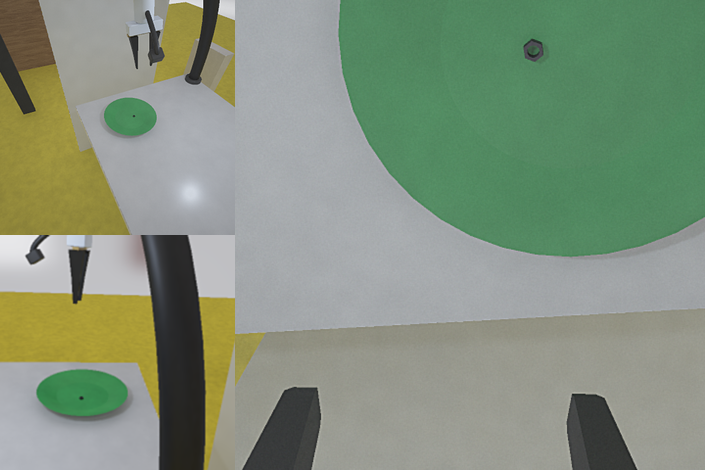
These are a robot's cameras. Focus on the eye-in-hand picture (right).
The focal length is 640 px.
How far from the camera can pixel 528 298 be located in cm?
43.3

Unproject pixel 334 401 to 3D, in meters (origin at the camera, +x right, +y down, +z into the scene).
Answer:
(-0.185, 0.226, 0.874)

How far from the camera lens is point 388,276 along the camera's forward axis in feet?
1.43

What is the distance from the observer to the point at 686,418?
0.76 meters

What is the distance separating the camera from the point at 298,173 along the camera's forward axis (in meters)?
0.40

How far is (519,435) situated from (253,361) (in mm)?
441

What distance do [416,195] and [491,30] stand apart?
10.2 centimetres

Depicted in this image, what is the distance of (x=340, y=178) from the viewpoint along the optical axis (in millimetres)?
399

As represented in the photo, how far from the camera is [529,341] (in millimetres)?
910

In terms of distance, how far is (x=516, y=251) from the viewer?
0.41m

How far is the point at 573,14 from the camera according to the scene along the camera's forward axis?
0.33 meters

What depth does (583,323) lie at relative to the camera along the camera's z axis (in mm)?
925

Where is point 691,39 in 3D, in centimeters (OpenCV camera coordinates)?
(11.3, -9.9, 32.8)

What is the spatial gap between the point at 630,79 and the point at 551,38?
48mm

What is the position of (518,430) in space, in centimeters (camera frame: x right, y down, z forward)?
(5.9, 23.7, 78.0)
